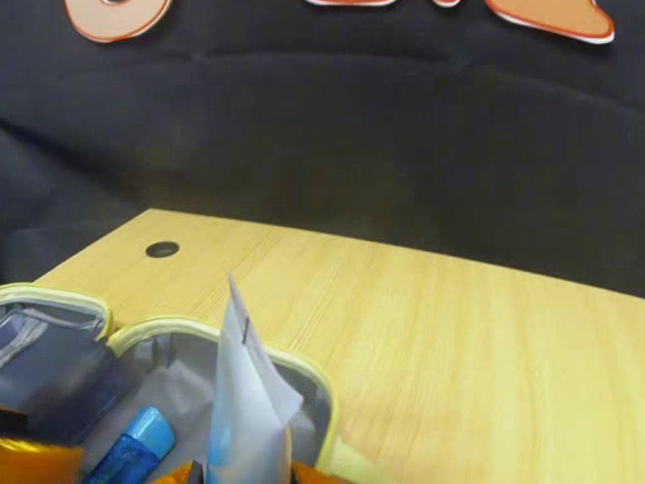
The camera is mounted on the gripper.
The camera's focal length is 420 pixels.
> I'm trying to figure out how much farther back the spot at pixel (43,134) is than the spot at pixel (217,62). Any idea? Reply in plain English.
Roughly 14.8 cm.
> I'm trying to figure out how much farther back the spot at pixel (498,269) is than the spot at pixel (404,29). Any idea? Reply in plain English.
Roughly 18.1 cm.
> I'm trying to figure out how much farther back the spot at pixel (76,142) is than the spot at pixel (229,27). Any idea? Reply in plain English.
Roughly 18.0 cm.
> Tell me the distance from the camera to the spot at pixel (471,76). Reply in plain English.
Looks like 41.2 cm.
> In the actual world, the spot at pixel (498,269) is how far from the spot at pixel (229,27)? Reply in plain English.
It's about 53.1 cm.
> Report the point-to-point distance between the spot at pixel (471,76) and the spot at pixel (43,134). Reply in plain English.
Estimated: 73.3 cm.
